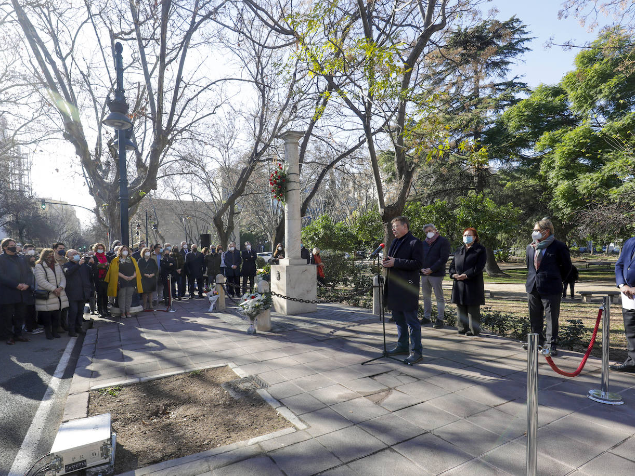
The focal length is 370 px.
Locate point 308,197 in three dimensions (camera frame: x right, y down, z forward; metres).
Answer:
(-0.37, -1.63, 14.90)

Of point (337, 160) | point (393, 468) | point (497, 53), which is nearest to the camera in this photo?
point (393, 468)

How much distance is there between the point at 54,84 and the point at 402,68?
1126 centimetres

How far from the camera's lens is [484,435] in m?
3.23

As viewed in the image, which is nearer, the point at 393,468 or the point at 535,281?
the point at 393,468

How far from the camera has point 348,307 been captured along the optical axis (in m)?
10.4

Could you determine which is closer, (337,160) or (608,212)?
(608,212)

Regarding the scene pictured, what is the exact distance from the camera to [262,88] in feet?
47.9

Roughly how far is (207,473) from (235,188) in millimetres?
13745

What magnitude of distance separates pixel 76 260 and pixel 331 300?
683 centimetres

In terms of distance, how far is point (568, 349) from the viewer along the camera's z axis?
5826mm

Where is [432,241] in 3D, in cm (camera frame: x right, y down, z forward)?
(236, 7, 749)

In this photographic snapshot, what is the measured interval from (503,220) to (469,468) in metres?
17.0

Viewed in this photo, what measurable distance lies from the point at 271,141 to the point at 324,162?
4775 millimetres

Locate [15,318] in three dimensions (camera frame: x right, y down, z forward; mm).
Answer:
(-6138, 1644, 7576)

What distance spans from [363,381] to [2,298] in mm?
7238

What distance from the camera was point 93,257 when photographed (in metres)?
10.0

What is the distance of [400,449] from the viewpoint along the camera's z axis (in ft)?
9.97

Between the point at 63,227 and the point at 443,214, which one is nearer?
the point at 443,214

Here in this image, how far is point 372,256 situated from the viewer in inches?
233

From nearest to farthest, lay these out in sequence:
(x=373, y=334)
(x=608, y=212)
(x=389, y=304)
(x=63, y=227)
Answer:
(x=389, y=304) → (x=373, y=334) → (x=608, y=212) → (x=63, y=227)

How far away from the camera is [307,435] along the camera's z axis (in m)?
3.32

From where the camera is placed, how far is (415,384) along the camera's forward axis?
4.42m
